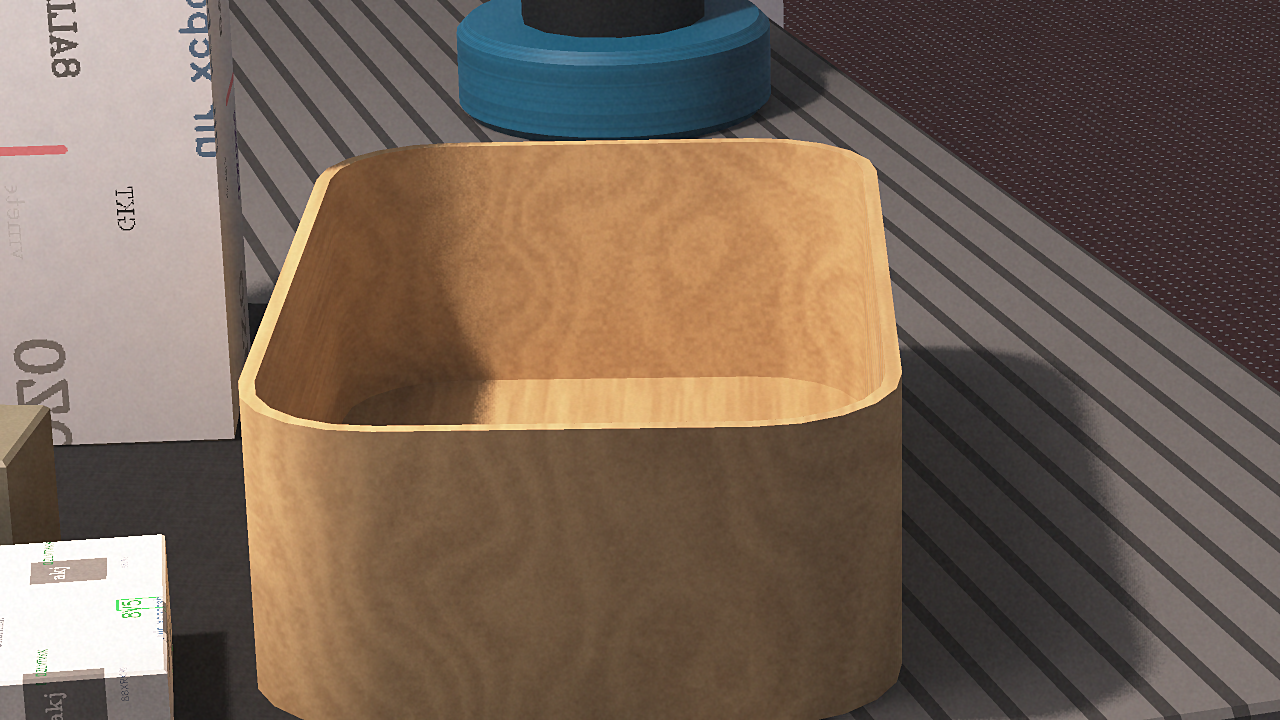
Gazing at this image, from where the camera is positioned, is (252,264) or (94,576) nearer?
(94,576)

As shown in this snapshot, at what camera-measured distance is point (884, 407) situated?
839 mm

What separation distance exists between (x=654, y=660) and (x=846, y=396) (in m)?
0.224

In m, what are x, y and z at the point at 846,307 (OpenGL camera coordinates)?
(0.060, 0.015, -1.043)

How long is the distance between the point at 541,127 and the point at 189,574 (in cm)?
41.1

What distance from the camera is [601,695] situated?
0.845 metres

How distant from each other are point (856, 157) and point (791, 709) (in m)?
0.229

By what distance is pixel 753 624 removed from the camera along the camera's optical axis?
2.749ft

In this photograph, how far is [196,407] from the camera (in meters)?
1.032

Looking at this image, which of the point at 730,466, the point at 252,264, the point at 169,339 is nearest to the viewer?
the point at 730,466

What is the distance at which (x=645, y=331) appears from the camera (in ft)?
3.492

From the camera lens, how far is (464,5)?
1527 mm

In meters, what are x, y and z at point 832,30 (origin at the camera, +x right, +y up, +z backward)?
(0.264, 0.453, -4.964)

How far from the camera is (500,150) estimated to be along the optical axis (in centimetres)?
104.7

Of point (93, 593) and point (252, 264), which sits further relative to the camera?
point (252, 264)

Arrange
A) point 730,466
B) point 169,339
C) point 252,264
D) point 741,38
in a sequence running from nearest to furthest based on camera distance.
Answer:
1. point 730,466
2. point 169,339
3. point 252,264
4. point 741,38

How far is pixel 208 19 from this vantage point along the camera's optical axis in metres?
0.999

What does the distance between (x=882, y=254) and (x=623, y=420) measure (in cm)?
12.5

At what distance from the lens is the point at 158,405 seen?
103.1 centimetres

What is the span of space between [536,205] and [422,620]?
238 millimetres

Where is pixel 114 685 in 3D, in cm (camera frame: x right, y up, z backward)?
(-11.9, -7.4, -81.6)

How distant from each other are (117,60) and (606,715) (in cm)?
26.2
